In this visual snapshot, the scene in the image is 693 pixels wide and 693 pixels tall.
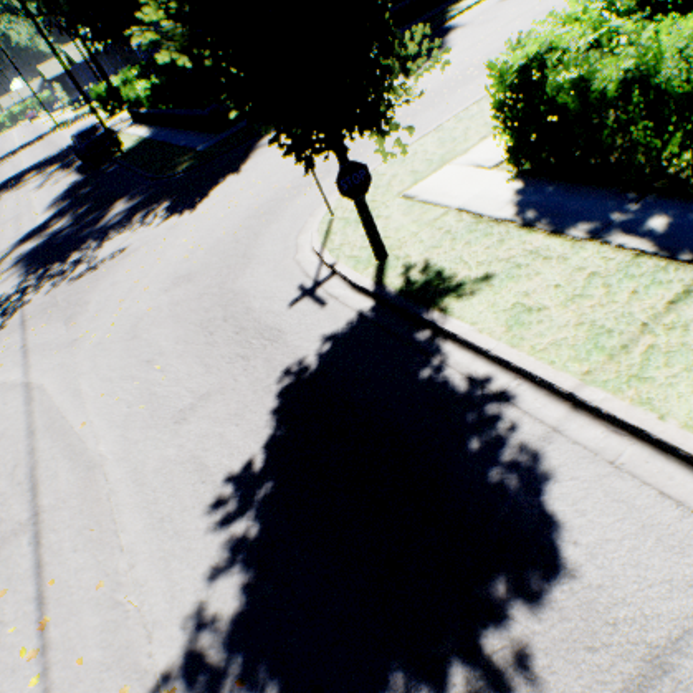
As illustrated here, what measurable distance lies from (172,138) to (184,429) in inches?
860

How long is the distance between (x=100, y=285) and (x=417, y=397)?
10.3 meters

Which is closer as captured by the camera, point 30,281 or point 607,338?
point 607,338

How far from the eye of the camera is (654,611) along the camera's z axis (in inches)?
131

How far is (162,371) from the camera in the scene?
28.2ft

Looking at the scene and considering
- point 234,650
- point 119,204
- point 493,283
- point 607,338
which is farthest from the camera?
point 119,204

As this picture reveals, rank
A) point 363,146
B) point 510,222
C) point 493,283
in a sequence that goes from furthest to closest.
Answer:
point 363,146, point 510,222, point 493,283

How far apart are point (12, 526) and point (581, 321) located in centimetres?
749

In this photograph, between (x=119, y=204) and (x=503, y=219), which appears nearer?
(x=503, y=219)

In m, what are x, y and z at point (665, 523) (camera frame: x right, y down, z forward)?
(2.35, 1.30, 3.73)

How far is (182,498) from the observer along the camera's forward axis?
238 inches

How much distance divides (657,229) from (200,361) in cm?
651

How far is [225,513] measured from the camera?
5592mm

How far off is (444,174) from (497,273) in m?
3.79

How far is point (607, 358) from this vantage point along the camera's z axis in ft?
16.4

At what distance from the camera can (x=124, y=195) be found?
2020cm

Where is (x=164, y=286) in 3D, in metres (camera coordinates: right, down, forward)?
(-3.80, -1.23, 11.39)

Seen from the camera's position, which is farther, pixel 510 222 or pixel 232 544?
pixel 510 222

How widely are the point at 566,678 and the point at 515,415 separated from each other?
7.71ft

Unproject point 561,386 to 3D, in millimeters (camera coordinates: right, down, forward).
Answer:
(2057, 384, 4955)

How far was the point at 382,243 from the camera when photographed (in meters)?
8.18

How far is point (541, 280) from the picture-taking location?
6321mm

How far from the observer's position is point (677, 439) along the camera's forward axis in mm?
4072
